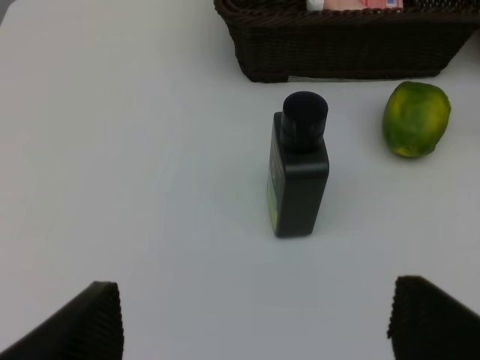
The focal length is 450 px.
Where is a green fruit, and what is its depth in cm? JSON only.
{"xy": [417, 110], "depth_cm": 43.5}
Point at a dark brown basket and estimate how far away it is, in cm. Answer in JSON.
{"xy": [282, 40], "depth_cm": 47.0}
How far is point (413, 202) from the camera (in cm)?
43.8
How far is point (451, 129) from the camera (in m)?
0.49
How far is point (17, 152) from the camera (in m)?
0.47
